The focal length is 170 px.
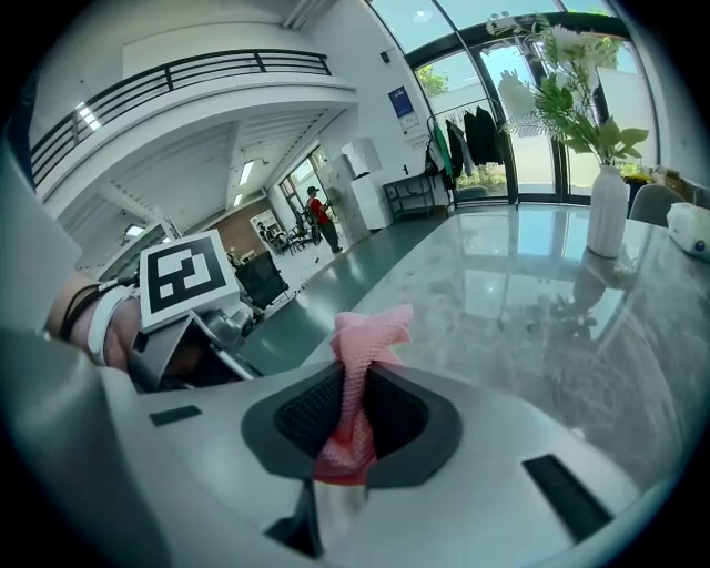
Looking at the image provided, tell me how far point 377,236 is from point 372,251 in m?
0.60

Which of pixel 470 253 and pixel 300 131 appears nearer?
pixel 470 253

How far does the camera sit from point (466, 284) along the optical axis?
0.20 meters

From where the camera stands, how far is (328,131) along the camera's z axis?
9.861ft

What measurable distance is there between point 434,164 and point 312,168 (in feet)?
12.10

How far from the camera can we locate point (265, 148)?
304.8 cm

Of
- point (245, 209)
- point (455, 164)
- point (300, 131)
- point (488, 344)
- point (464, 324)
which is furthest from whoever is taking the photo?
point (245, 209)

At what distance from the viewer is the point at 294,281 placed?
9.758ft

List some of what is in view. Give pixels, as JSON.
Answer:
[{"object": "pink cloth", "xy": [362, 333]}]

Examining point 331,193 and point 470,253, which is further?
point 331,193

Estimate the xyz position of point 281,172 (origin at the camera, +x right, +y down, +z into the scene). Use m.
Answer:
(-2.430, -3.555, 4.691)

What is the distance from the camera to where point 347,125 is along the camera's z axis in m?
2.68

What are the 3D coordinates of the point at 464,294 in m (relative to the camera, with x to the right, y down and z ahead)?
(0.140, 0.018, 0.191)

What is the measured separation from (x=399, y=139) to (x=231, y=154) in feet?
10.19

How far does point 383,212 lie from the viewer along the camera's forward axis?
9.750 feet

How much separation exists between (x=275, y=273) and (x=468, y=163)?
303.9 centimetres

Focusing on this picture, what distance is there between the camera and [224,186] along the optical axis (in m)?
3.63

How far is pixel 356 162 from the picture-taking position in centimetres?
279.7
